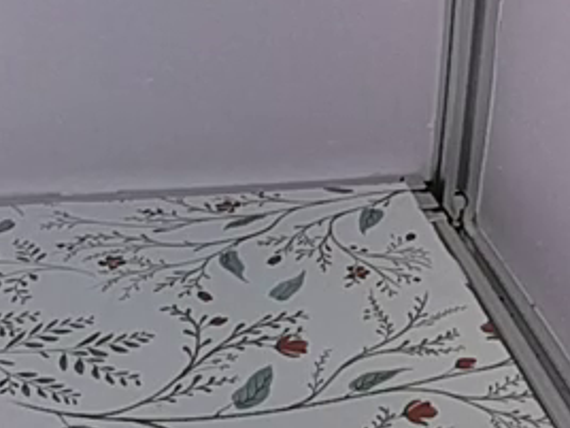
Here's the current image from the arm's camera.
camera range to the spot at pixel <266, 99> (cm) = 50.9
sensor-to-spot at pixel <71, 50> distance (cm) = 47.1
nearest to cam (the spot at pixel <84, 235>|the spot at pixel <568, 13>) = spot at pixel <568, 13>
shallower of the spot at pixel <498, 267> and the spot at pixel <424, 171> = spot at pixel <498, 267>
